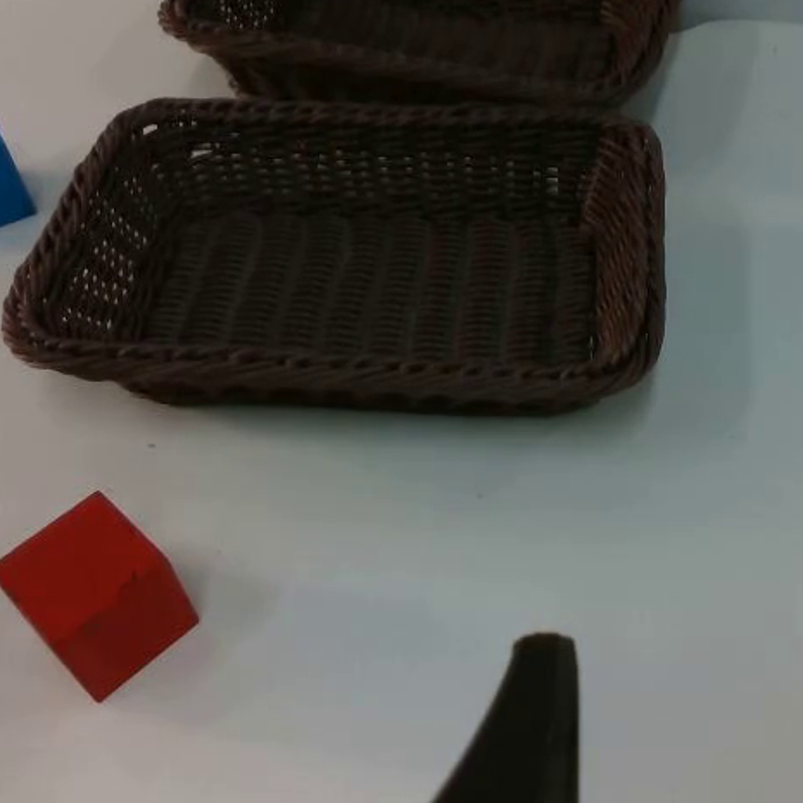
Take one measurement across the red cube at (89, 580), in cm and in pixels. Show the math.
Real size ≈ 6.5 cm
Edge pixels: (45, 527), (152, 656)
Apparent size = sqrt((152 - 45)^2 + (656 - 527)^2) = 168 px
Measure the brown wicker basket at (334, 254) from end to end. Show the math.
Real size ≈ 29.3 cm
Edge pixels: (35, 249), (661, 263)
Apparent size = sqrt((661 - 35)^2 + (263 - 249)^2) = 626 px
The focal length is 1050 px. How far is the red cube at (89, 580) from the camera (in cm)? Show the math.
Depth = focal length * real size / apparent size = 1050 * 6.5 / 168 = 40.6 cm
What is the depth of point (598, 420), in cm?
50.3
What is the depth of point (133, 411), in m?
0.51
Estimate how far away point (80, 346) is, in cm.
45.5
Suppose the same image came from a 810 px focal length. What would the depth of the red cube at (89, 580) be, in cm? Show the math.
Depth = focal length * real size / apparent size = 810 * 6.5 / 168 = 31.3 cm
